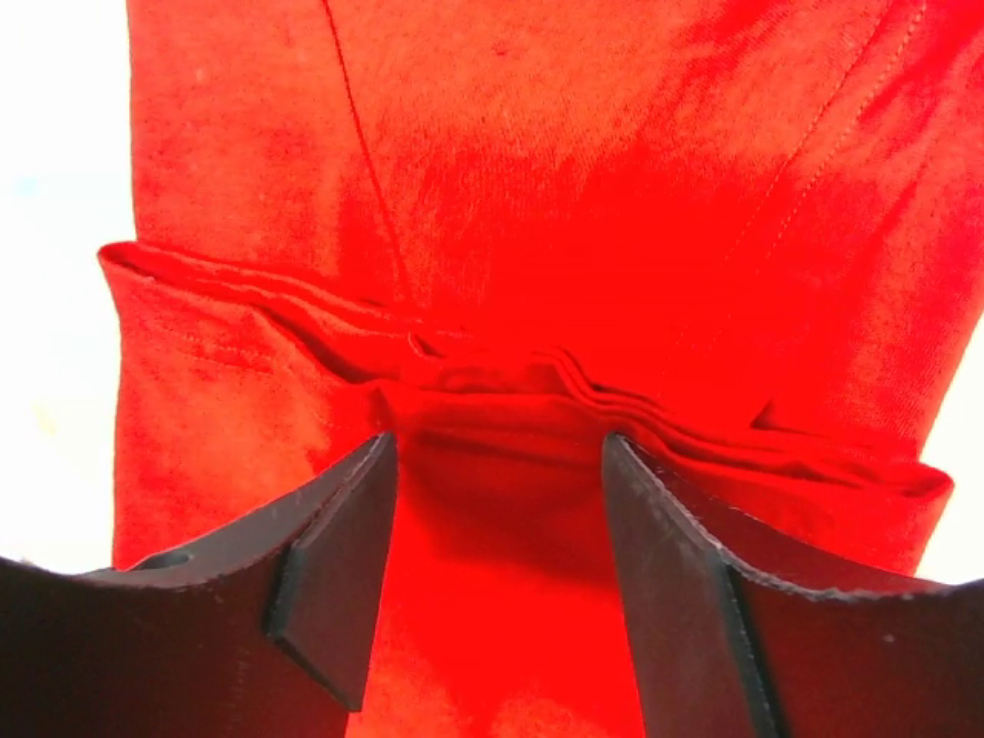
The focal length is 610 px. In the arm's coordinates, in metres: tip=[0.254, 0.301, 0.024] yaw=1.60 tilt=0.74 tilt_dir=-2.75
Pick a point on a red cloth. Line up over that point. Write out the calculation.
Red cloth: at (500, 231)
Spot straight below the gripper: (499, 450)
Gap right in the image ≈ 0.000 m
Gap up in the image ≈ 0.053 m
Image right, in the arm's axes = (cos(yaw), sin(yaw)) = (cos(1.60), sin(1.60)) = (-0.029, 1.000)
Image up, in the arm's axes = (-sin(yaw), cos(yaw)) = (-1.000, -0.029)
Move = gap right * image right + gap up * image up = 0.000 * (-0.029, 1.000) + 0.053 * (-1.000, -0.029) = (-0.053, -0.002) m
New position = tip + move = (0.254, 0.301) + (-0.053, -0.002) = (0.201, 0.299) m
Length of the move = sqrt((-0.053)^2 + (-0.002)^2) = 0.053 m
Lined up already (within 0.02 m)? 0.053 >= 0.02, so no
